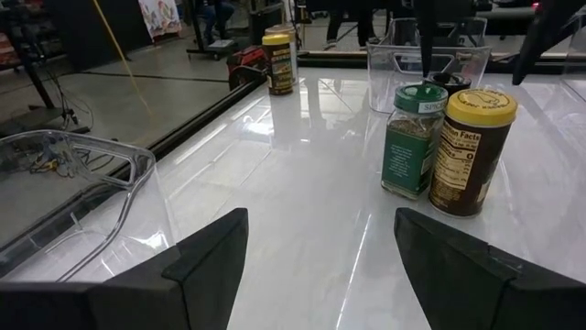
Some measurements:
Compute the position of the green lid relative to the camera in m. Axis convention: x right, y down, z forward. (0.105, -0.058, 0.250)
